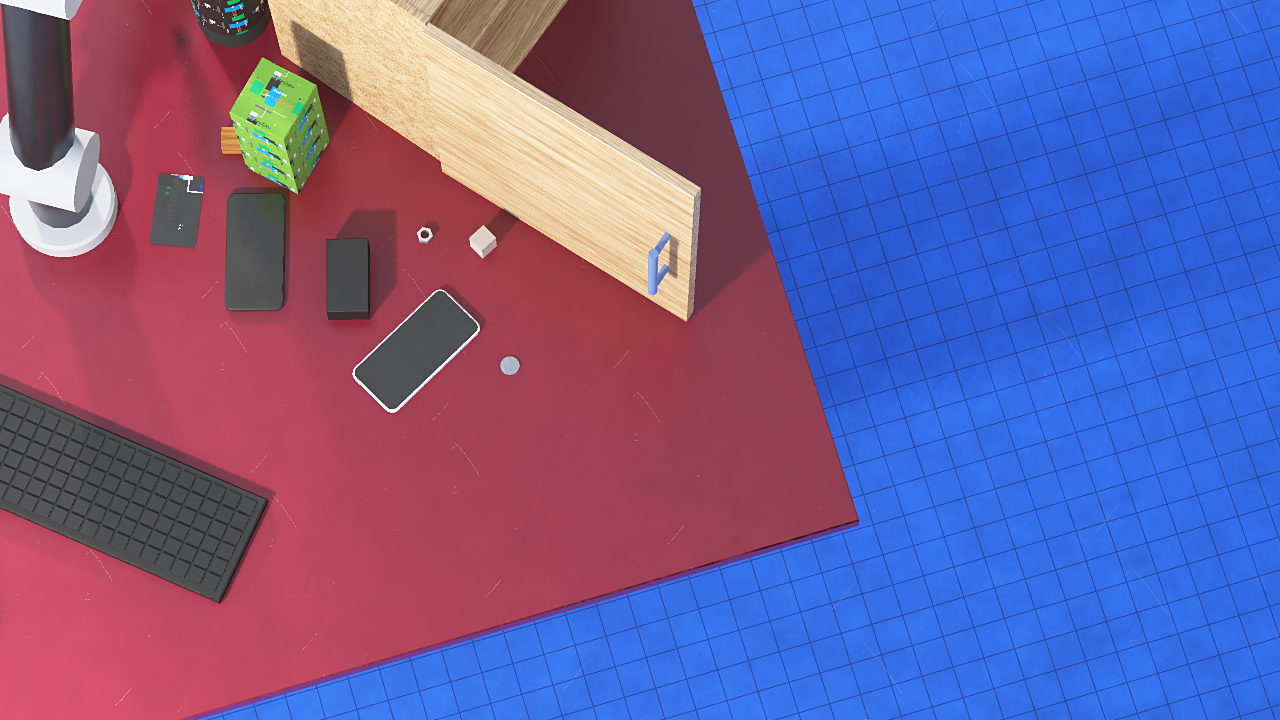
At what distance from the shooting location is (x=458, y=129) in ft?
13.745

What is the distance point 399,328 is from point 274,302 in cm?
14.8

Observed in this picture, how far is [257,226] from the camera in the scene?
437.0 centimetres

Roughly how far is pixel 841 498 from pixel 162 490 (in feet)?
2.529

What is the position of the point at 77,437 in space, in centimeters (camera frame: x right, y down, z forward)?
(-64.0, 8.8, 429.5)

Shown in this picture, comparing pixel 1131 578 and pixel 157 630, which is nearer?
pixel 157 630

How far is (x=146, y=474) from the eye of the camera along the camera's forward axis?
14.057 feet

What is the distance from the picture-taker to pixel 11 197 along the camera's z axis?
435.2 cm

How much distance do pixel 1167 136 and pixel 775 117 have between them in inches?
21.55

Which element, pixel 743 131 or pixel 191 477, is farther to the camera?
pixel 743 131

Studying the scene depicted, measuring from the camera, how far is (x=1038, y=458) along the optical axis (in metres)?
5.146

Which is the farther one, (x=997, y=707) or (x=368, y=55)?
(x=997, y=707)

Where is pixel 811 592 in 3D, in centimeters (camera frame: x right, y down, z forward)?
(23.1, 31.4, 509.6)

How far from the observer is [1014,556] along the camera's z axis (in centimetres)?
511.0

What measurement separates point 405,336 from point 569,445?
0.228m

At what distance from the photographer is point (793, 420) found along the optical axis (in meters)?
4.322

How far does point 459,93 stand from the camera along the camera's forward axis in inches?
159.78
